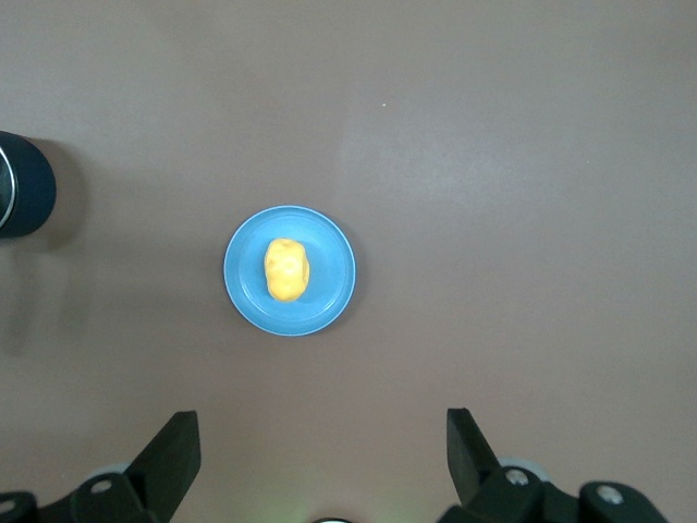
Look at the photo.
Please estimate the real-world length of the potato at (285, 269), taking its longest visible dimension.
0.091 m
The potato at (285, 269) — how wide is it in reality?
0.063 m
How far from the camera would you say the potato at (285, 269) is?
0.604 m
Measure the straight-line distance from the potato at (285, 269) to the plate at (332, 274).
0.079 m
